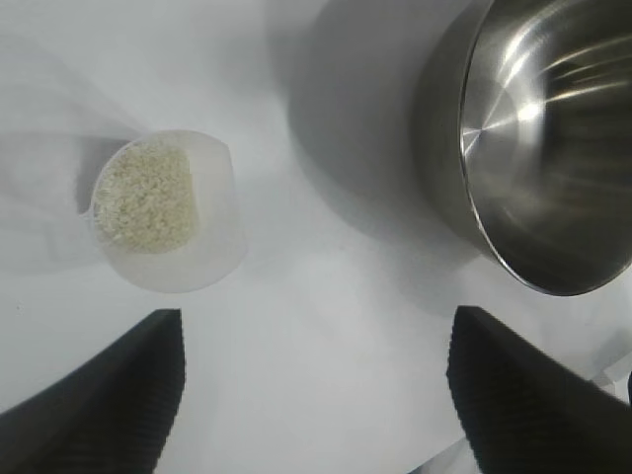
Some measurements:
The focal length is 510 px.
I'd like the distance from the camera to the rice located at x=149, y=195. Use a full sentence.
From the lens, the rice located at x=149, y=195 is about 29.0 centimeters away.
does the surface at x=419, y=357 sit further than 90 centimeters away from the lens
(yes/no)
no
From where the camera stands, is the surface at x=596, y=103 or the surface at x=27, y=230 closer? Use a full sentence.
Between the surface at x=596, y=103 and the surface at x=27, y=230, the one closer to the camera is the surface at x=27, y=230.
The surface at x=296, y=280 vs the surface at x=179, y=25: is the first one nearer the camera? (yes/no)
no
How far would I have to move to get from the rice located at x=149, y=195 to the surface at x=179, y=25 in a straight line? Use a full sentence.
The estimated distance from the surface at x=179, y=25 to the rice located at x=149, y=195 is 10.0 centimeters.
